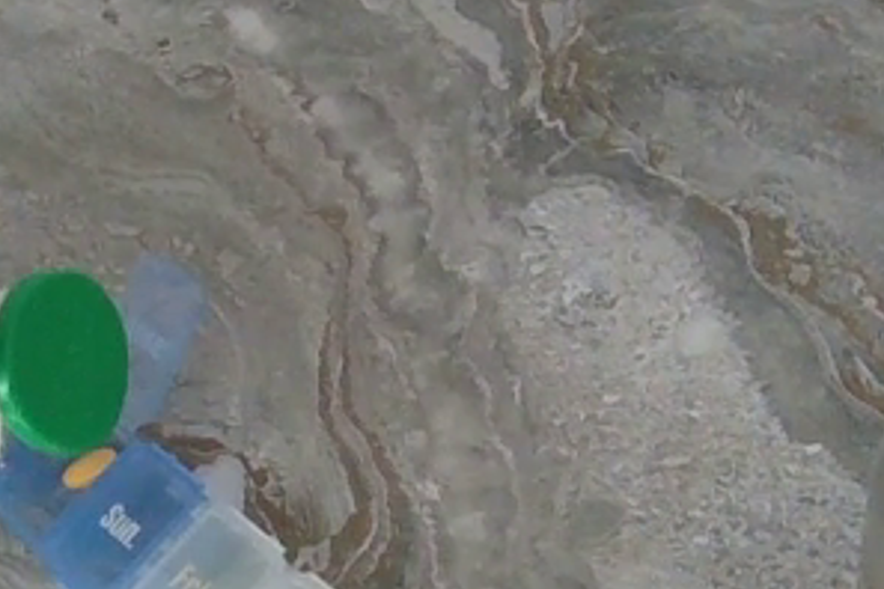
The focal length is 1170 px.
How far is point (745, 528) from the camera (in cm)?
25.4
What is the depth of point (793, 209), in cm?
29.3
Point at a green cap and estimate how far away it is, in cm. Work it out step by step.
Pixel: (52, 355)
Edges: (38, 272), (38, 450)
Size in pixels = 450 − 272 = 178 px
Physical size ≈ 3.7 cm
Depth = focal length × physical size ÷ size in pixels = 1170 × 3.7 ÷ 178 = 24.3 cm
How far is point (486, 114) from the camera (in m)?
0.345
